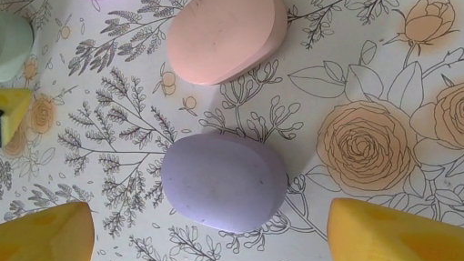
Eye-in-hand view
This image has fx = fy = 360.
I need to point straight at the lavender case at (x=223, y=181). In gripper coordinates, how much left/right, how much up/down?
0.3 inches to the right, 1.2 inches down
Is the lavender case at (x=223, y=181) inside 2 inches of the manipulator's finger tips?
No
